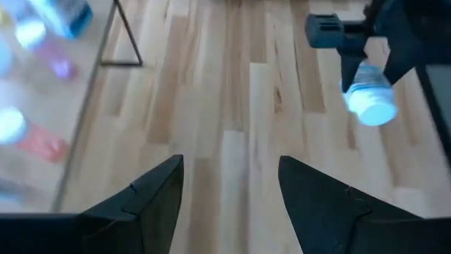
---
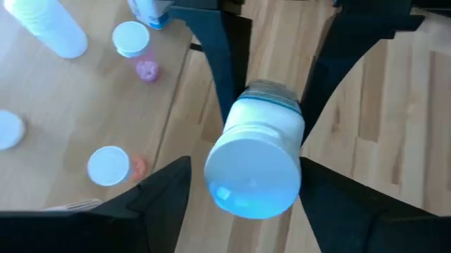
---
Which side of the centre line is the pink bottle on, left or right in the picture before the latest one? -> left
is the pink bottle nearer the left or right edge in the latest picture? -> left
